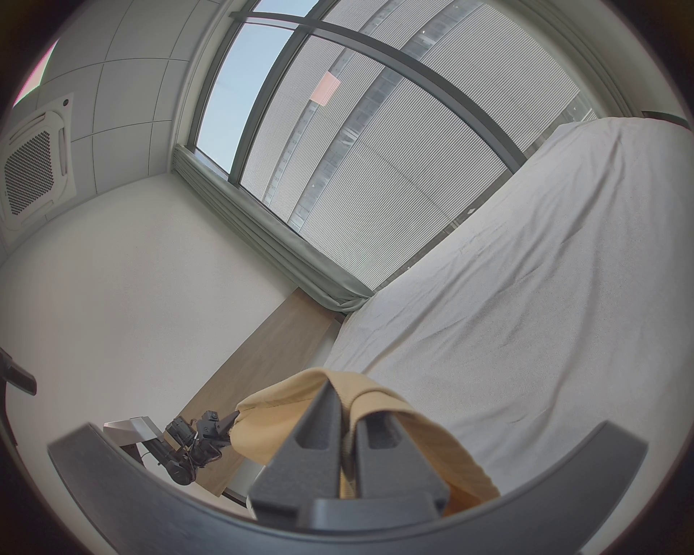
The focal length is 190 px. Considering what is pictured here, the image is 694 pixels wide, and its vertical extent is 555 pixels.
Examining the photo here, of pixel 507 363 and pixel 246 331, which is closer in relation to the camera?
pixel 507 363

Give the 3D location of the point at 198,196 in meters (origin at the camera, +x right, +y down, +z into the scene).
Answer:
(-1.558, -0.858, 1.551)

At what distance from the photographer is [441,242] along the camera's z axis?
998 millimetres

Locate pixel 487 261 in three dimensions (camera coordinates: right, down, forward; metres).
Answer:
(0.458, -0.055, 0.519)

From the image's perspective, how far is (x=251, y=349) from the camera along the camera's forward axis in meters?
1.027

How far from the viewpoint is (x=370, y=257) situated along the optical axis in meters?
1.388

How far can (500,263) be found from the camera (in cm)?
45.5

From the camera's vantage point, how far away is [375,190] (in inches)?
45.26

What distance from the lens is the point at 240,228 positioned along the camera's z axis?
1.440 metres

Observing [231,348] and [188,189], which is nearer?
[231,348]

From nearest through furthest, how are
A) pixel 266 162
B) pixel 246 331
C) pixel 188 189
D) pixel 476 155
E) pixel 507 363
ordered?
pixel 507 363
pixel 476 155
pixel 246 331
pixel 266 162
pixel 188 189

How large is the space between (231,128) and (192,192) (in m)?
0.797

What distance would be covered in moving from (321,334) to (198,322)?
84.4cm

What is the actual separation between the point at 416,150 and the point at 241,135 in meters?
1.368

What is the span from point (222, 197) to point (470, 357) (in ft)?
6.257

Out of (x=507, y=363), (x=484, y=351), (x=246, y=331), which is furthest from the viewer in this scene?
(x=246, y=331)

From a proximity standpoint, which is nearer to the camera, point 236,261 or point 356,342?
point 356,342

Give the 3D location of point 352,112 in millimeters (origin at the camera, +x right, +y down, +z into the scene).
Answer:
(39, -1036, 939)

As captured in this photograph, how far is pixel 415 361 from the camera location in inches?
19.70

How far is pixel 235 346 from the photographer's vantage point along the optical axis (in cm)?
100.6

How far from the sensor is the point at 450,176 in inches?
37.46

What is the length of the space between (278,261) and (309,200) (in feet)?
1.769

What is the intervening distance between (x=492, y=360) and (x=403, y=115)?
1.259 metres
